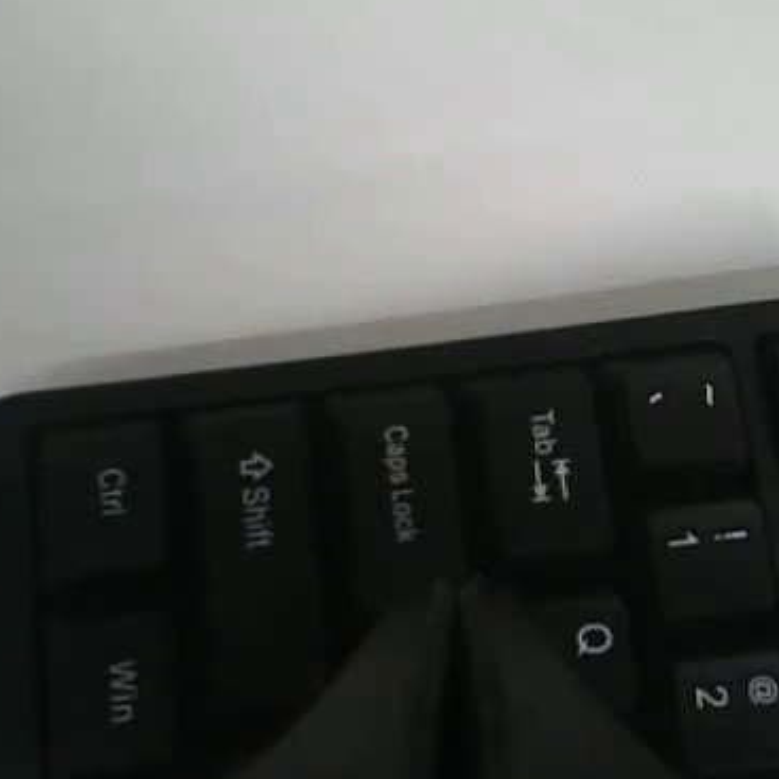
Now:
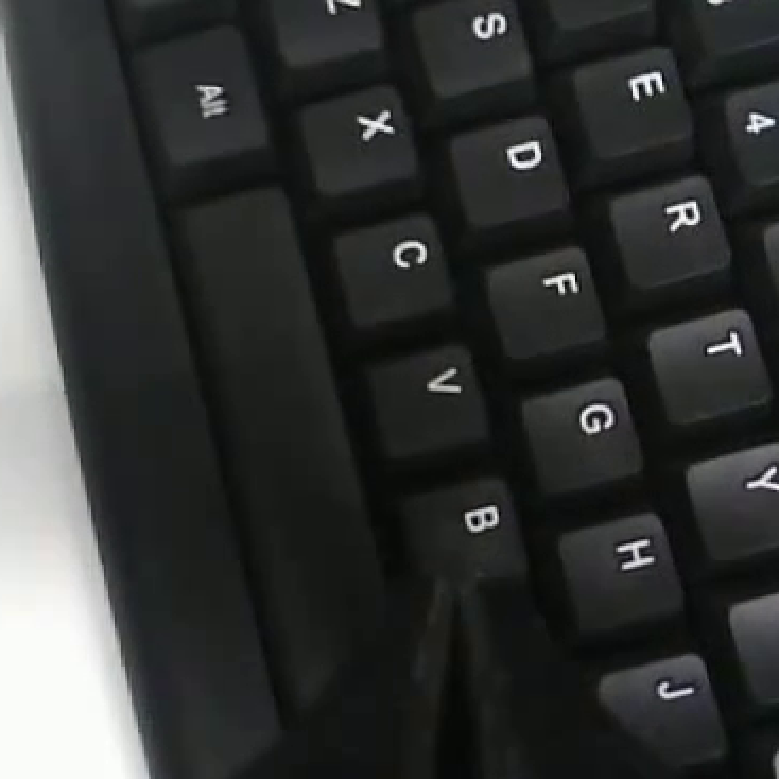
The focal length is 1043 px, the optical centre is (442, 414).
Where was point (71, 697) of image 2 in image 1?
out of view
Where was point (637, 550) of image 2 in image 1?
out of view
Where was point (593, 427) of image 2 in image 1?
out of view
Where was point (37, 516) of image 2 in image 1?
out of view
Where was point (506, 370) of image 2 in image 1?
out of view
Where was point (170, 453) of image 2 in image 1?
out of view
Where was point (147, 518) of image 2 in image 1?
out of view
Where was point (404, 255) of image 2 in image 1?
out of view
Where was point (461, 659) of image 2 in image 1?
on the gripper
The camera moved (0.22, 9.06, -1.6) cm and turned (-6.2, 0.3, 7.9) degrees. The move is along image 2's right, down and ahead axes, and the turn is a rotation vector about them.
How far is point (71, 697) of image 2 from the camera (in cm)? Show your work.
In image 1: out of view, so can't triangulate
Depth by eye ~ 15.0 cm
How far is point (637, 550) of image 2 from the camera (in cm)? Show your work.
In image 1: out of view, so can't triangulate
Depth by eye ~ 13.6 cm
